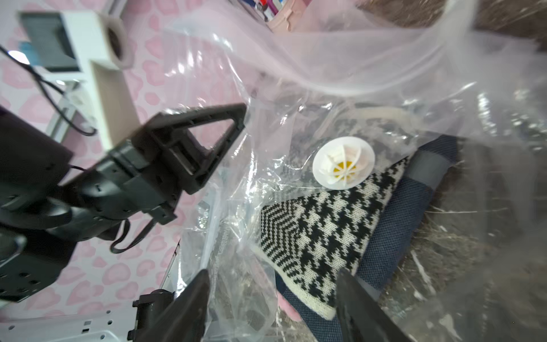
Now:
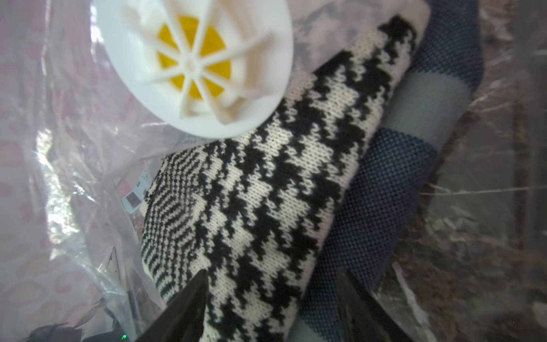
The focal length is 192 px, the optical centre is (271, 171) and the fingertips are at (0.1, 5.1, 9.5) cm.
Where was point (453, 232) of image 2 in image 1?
[445, 233]
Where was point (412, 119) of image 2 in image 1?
[420, 173]
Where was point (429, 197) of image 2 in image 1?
[432, 214]
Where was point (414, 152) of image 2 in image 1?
[420, 189]
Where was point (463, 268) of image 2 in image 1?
[450, 252]
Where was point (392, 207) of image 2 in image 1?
[409, 216]
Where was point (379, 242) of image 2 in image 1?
[402, 233]
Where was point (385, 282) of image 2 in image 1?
[406, 261]
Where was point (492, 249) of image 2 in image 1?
[464, 242]
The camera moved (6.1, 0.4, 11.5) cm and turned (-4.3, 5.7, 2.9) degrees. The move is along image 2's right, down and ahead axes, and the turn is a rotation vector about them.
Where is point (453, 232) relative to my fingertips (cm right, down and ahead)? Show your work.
Match in image 1: (445, 233)
Lens distortion: small
With the camera's turn undone = (445, 233) rotated by (4.3, -5.7, -2.9) degrees = (412, 206)
Disparity in x = 412 - 453 = -41 px
Pixels from centre = 412 - 271 = 141 px
Depth = (focal length * move right - pixels from centre * move ahead) / disparity = (192 * 6.1 - 141 * 11.5) / (-41) = (1171.2 - 1621.5) / (-41) = -450.3 / (-41) = 11.0 cm
Right of the camera ~ 10.5 cm
Down from the camera ~ 3.3 cm
From the fingertips = (right, down, depth) - fingertips = (10.5, 3.3, 11.0) - (0.1, 5.1, 9.5) = (10.4, -1.8, 1.5) cm
Is that point where the fingertips would close? no
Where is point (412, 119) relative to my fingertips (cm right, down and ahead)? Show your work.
Match in image 1: (420, 173)
Lens distortion: small
With the camera's turn undone = (420, 173) rotated by (4.3, -5.7, -2.9) degrees = (391, 152)
Disparity in y = 152 - 119 = 33 px
Pixels from centre = 152 - 171 = -19 px
Depth = (focal length * move down - pixels from centre * move ahead) / disparity = (192 * 0.4 - (-19) * 11.5) / 33 = (76.8 - (-218.5)) / 33 = 295.3 / 33 = 8.9 cm
Right of the camera = (x - centre x) * depth / focal length = (412 - 271) * 8.9 / 192 = 6.5 cm
Down from the camera = (y - centre y) * depth / focal length = (119 - 171) * 8.9 / 192 = -2.4 cm
From the fingertips = (right, down, depth) - fingertips = (6.5, -2.4, 8.9) - (0.1, 5.1, 9.5) = (6.4, -7.5, -0.6) cm
Is that point where the fingertips would close? no
